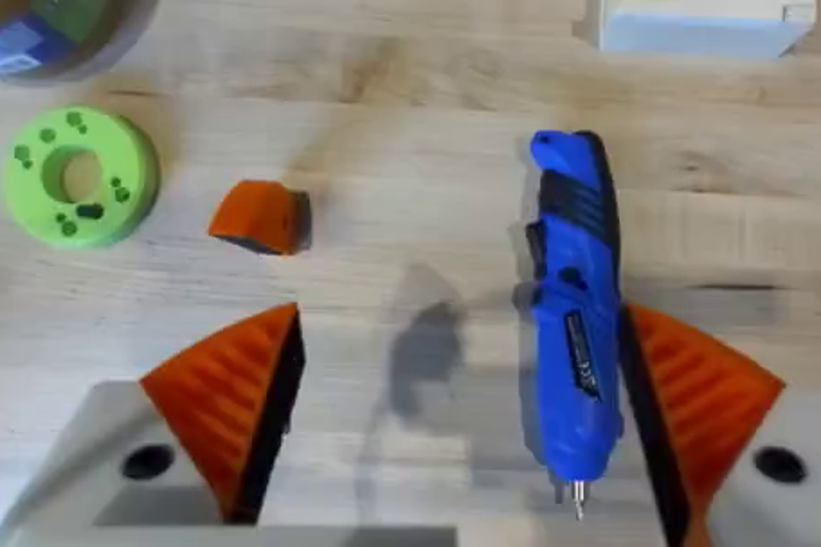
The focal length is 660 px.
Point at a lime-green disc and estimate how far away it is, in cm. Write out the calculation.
Position in the image: (92, 222)
Endpoints: (4, 178), (157, 178)
Apparent size = 157 - 4 = 153 px
True size: about 9.1 cm
Depth = focal length * true size / apparent size = 660 * 9.1 / 153 = 39.3 cm
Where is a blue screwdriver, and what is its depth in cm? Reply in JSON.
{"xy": [573, 234], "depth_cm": 37.8}
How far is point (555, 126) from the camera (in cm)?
42.0
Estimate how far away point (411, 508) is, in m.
0.407
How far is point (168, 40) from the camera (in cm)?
43.0
